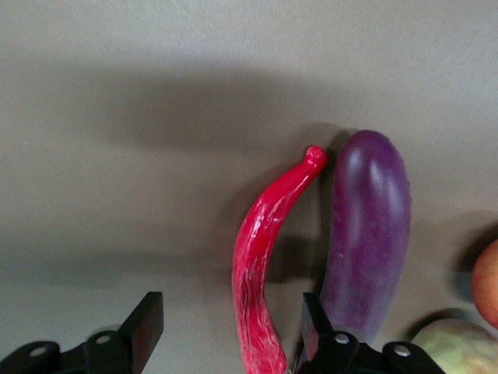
<question>The eggplant at (369, 233) on the left side of the tool? Answer yes or no.</question>
<answer>no</answer>
<question>Can you tell me the distance from the gripper's fingers to the red chili pepper at (264, 264) in cm? A rough figure will do. Reply in plain English.</question>
<answer>3 centimeters away.</answer>
